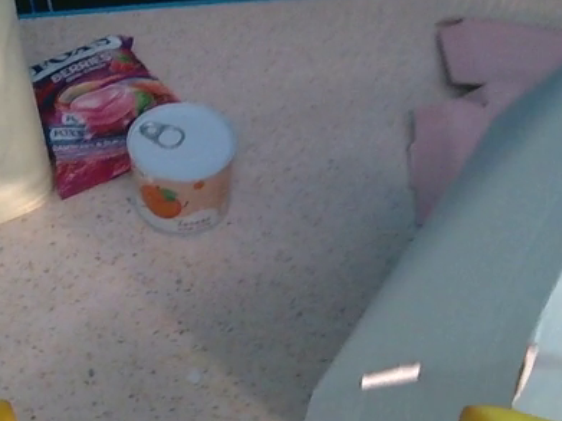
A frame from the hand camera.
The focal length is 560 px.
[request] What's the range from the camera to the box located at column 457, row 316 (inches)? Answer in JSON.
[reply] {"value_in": 6.6}
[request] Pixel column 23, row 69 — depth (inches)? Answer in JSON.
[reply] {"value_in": 13.0}
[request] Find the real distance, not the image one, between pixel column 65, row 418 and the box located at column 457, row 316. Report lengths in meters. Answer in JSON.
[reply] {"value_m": 0.246}
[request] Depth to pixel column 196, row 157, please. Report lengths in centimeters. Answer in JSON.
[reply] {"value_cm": 37.8}
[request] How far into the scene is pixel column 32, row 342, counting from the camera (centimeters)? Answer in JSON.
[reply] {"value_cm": 33.9}
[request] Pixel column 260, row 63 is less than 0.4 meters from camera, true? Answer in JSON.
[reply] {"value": false}
